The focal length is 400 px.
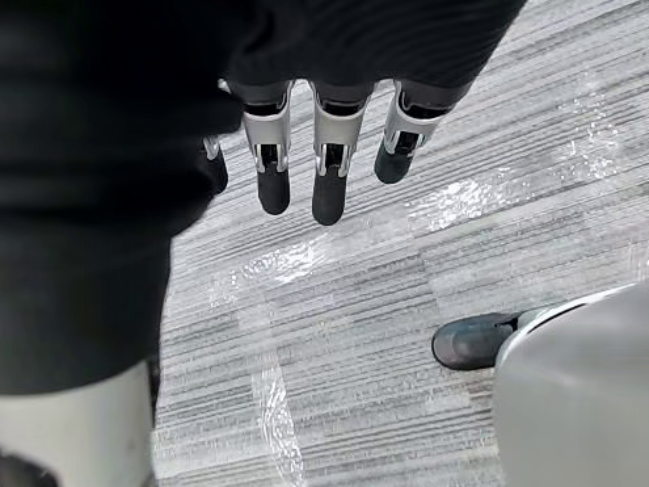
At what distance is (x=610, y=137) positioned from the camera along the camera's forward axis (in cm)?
54.6

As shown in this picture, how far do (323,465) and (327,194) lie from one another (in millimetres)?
523

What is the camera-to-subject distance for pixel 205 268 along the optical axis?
2.142 ft

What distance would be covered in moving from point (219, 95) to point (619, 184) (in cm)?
62.8

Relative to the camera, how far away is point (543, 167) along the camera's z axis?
55.6 cm

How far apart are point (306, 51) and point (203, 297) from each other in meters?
0.630

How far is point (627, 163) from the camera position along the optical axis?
53.8 cm

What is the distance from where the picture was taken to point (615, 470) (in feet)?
0.390

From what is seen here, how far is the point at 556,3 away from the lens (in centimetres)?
58.4

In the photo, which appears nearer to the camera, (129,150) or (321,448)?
(129,150)

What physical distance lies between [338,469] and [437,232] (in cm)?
35.9

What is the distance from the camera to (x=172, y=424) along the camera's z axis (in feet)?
2.118

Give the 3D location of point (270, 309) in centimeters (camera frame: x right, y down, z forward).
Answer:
(-8.6, 10.2, 61.8)

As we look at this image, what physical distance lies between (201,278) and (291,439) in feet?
0.933

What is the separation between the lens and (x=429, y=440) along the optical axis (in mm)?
545

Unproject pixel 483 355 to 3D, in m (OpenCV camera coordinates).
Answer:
(0.194, 0.137, 0.507)

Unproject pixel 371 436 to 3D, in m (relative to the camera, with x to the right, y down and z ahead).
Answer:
(0.063, 0.266, 0.562)

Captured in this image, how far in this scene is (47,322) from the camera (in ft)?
0.156

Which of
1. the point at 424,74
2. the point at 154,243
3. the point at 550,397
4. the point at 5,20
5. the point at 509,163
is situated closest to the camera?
the point at 5,20

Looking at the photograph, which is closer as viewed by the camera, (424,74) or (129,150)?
(129,150)

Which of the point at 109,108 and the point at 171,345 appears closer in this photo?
the point at 109,108

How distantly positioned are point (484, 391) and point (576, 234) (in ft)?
0.778

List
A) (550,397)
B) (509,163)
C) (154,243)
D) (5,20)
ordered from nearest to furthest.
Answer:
(5,20) → (154,243) → (550,397) → (509,163)
